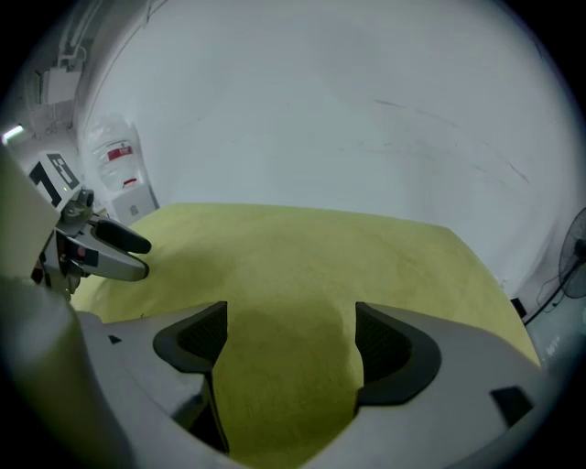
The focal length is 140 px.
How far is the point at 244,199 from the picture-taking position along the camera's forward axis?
53.3 centimetres

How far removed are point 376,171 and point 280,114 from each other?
1.148 feet

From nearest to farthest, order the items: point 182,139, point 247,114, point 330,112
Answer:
point 330,112, point 247,114, point 182,139

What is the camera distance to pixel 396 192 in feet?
1.250

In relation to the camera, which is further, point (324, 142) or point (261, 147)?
point (261, 147)

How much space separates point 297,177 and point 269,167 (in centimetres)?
10.3

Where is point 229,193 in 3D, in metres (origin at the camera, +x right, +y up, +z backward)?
(-0.268, 0.169, -0.536)

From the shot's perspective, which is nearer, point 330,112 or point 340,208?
point 330,112

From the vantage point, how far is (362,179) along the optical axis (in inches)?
15.59

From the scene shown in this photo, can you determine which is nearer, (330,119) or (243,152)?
(330,119)

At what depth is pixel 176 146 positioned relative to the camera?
1.548 feet

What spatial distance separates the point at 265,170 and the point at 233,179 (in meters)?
0.140

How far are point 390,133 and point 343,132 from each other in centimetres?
14.2

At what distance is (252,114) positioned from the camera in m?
0.366

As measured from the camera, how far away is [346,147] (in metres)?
0.362

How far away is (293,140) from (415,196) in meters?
0.441

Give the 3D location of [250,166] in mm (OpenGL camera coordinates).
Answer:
(-156, 246, -460)

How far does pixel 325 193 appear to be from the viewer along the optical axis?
0.448 m

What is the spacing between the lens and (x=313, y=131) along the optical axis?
0.361 metres

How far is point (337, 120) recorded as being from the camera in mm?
328

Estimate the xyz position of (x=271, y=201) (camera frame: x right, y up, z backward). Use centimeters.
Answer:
(-8.3, 12.5, -50.9)

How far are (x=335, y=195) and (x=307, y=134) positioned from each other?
0.707ft

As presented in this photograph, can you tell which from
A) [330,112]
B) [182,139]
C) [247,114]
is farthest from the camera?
[182,139]
